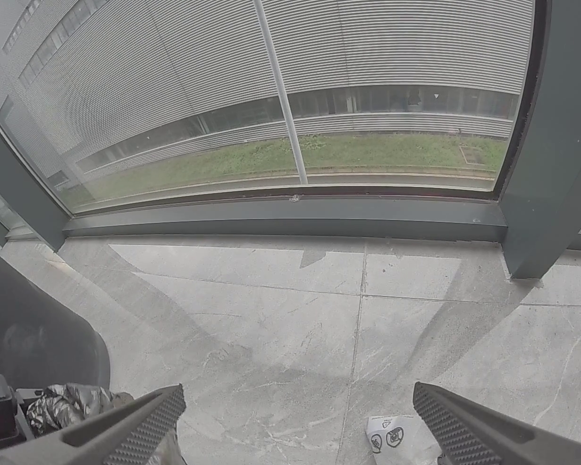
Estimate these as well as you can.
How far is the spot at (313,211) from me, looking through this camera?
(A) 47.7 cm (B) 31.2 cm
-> (A) 47.7 cm
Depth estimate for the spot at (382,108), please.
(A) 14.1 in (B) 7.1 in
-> (A) 14.1 in
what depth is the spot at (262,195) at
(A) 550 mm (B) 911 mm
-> (A) 550 mm
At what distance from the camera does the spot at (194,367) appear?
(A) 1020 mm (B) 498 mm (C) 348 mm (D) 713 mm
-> (C) 348 mm
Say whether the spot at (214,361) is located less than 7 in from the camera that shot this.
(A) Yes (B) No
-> (B) No
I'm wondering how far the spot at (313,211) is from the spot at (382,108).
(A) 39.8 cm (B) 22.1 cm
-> (B) 22.1 cm
